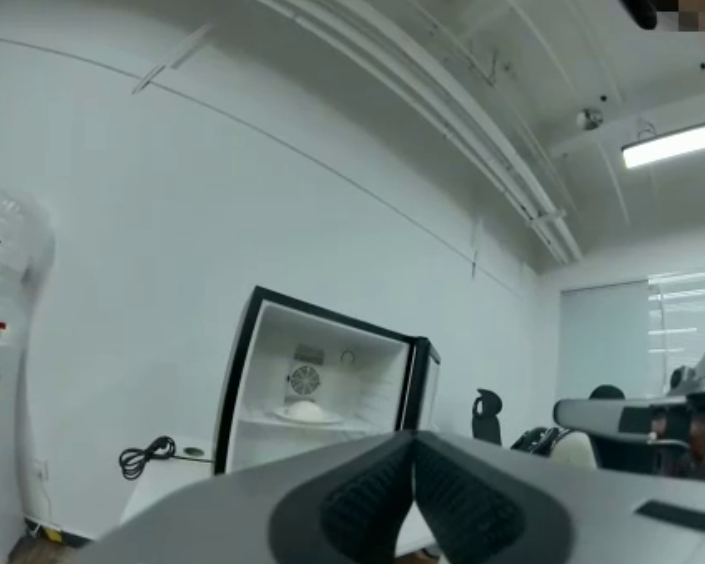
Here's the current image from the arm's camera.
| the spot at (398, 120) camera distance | 1.821m |
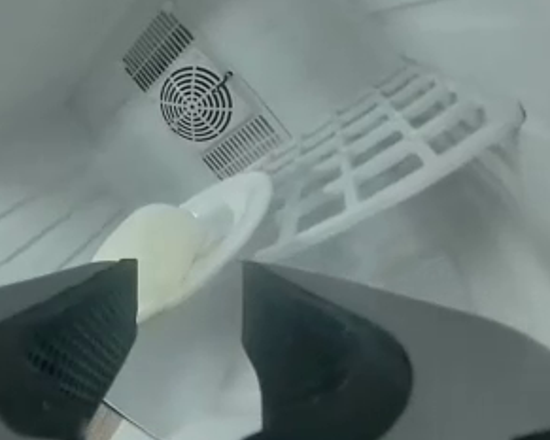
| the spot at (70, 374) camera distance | 0.075m |
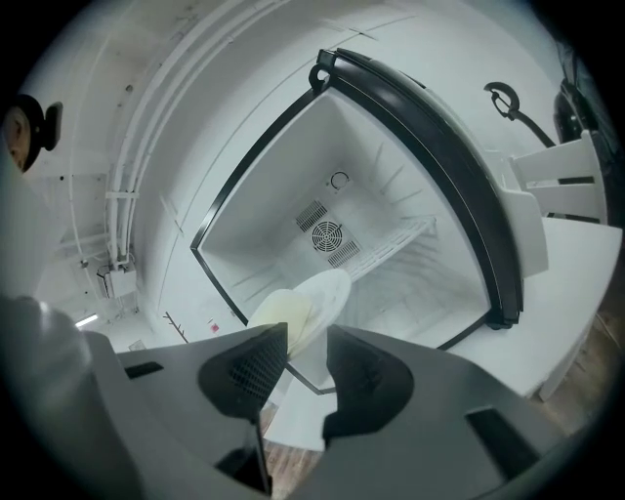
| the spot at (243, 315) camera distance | 0.262m |
